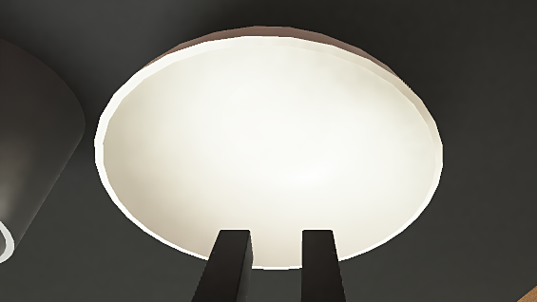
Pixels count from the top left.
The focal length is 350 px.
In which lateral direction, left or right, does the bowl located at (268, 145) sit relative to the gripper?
left
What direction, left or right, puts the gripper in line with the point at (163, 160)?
left
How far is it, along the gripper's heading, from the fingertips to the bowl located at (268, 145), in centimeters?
approx. 10.2 cm
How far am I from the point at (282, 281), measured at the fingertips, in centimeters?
approx. 25.9 cm
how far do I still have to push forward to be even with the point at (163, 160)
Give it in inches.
approx. 3.1 in
